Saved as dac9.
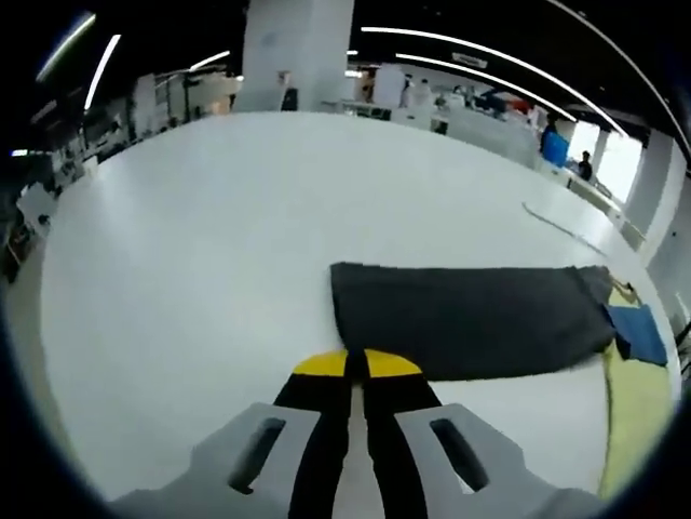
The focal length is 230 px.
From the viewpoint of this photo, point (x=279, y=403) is 6.2 centimeters away.
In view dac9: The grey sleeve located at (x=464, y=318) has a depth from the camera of 15.0 centimeters.
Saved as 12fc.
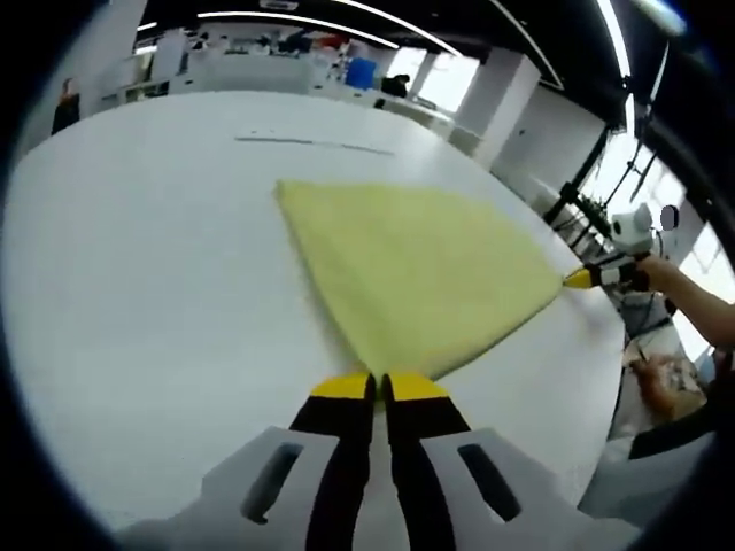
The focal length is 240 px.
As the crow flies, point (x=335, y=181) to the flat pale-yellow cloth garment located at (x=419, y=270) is 15.3 centimeters.
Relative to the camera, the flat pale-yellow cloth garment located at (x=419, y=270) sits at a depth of 19.5 centimeters.
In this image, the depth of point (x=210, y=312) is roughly 11.6 centimeters.
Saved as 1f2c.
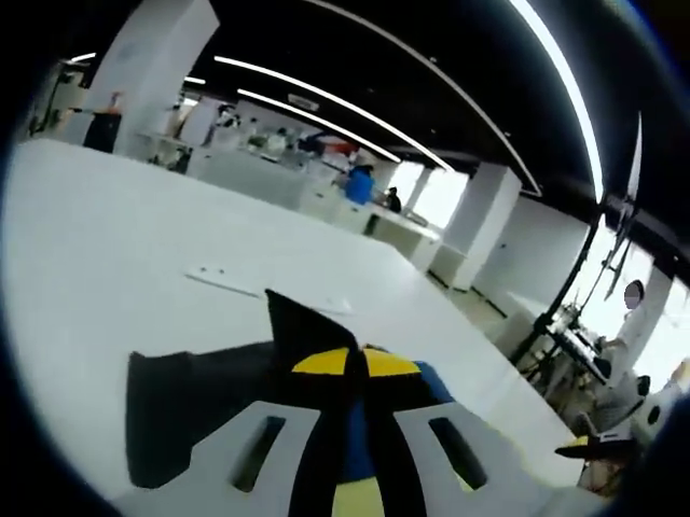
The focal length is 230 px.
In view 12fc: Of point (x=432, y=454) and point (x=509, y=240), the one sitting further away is point (x=509, y=240).
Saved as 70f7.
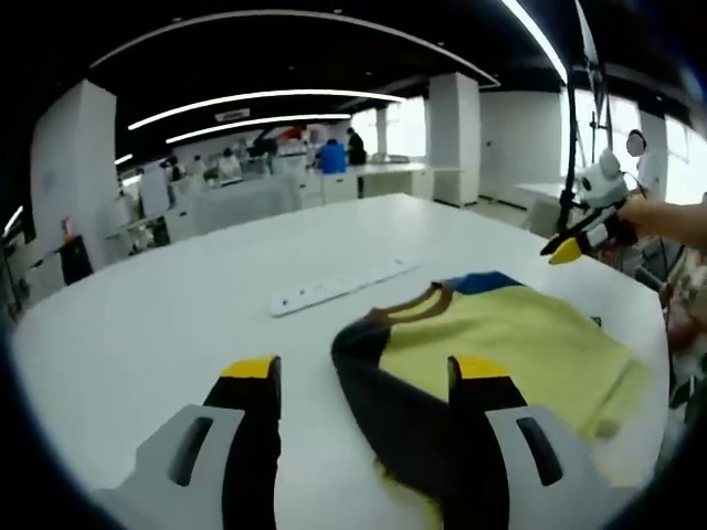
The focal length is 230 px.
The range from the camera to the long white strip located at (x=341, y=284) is 40.4 centimeters.
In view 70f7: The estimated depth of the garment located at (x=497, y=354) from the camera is 23.4 centimeters.
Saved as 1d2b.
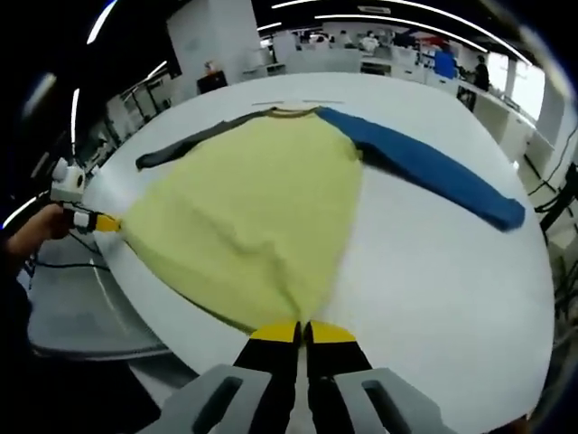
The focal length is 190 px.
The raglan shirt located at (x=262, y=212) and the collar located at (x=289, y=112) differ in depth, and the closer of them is the raglan shirt.
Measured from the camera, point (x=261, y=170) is 23.2 centimeters away.
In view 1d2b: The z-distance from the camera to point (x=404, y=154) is 22.9 centimeters.
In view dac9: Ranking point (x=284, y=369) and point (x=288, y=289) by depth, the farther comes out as point (x=288, y=289).
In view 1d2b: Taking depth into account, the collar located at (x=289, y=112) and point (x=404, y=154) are 24.1 centimeters apart.
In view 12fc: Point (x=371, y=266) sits 18.2 centimeters from the camera.
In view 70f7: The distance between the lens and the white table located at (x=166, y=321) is 30.0 centimeters.
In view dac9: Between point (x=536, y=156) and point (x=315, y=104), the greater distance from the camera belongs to point (x=315, y=104).
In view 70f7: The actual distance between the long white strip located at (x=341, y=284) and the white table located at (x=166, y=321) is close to 34.1 centimeters.
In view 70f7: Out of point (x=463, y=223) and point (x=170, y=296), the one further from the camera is point (x=463, y=223).
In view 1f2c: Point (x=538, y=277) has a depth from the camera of 341.4 centimeters.
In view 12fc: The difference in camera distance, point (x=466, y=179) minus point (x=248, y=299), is 36.9 centimeters.
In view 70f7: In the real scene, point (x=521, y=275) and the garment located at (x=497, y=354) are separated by 23.5 centimeters, point to point.
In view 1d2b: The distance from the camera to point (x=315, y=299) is 13.3 centimeters.
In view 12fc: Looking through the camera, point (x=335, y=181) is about 27.2 centimeters away.
